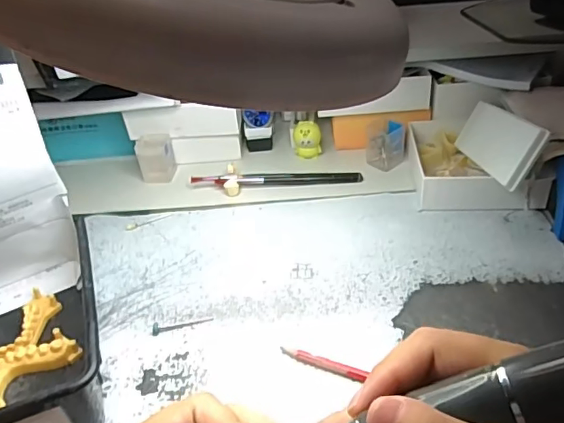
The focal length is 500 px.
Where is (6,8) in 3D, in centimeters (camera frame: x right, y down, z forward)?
(-9.6, -7.1, 17.4)

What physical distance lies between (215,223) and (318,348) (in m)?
0.193

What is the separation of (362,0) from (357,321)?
0.835 feet

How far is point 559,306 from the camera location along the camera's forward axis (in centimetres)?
39.5

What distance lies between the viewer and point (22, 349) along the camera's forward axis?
394 mm

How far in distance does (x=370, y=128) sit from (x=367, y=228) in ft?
0.524

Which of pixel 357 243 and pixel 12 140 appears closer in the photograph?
pixel 12 140

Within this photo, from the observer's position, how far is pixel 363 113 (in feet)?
1.944

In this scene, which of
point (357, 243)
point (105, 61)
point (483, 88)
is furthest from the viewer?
point (483, 88)

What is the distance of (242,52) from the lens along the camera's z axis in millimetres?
193

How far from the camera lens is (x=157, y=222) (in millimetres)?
538

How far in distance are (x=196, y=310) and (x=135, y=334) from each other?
51mm

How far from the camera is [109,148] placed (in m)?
0.645

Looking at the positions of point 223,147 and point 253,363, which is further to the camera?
point 223,147

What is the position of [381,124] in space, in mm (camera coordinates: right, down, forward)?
(122, -107, 594)

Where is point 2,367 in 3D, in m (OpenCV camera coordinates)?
(-0.205, 0.114, 0.389)

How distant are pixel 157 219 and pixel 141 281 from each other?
0.299 feet

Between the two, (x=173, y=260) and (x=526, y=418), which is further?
(x=173, y=260)

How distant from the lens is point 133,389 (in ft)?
1.256

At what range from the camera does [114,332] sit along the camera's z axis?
423 mm

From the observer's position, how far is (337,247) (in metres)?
0.474

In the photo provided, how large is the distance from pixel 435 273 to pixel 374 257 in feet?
0.184

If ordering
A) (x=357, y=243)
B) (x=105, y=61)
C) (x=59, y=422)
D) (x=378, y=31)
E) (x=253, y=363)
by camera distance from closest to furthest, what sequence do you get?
1. (x=105, y=61)
2. (x=378, y=31)
3. (x=59, y=422)
4. (x=253, y=363)
5. (x=357, y=243)
